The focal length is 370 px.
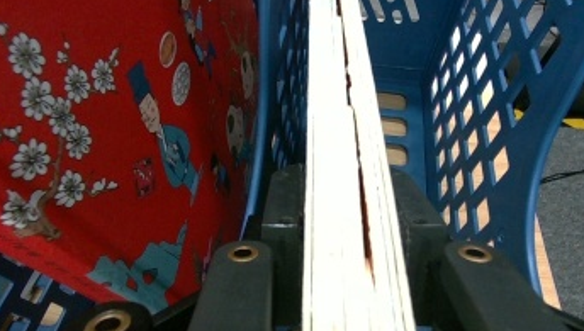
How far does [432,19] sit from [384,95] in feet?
0.192

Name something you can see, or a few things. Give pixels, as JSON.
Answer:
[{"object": "book", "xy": [338, 179]}]

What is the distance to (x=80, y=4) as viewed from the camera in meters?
0.076

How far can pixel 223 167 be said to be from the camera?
15.5cm

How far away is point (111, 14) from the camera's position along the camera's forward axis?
0.279 ft

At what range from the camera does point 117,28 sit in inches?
3.45

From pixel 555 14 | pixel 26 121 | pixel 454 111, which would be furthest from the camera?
pixel 454 111

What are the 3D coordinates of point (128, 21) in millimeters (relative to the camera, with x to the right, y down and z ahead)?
(-40, -35, 92)

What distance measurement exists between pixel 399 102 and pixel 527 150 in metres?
0.151

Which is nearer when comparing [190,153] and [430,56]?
[190,153]

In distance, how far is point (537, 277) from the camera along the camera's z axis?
0.320 ft

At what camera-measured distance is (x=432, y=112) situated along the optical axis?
0.225 metres

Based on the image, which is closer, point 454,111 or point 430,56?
point 454,111

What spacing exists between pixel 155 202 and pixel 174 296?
3.1cm

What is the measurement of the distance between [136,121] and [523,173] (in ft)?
0.368

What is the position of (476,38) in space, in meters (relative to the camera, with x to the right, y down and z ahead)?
(0.090, -0.062, 0.177)

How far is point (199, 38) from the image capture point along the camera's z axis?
0.444 feet

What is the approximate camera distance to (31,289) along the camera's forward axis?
140mm
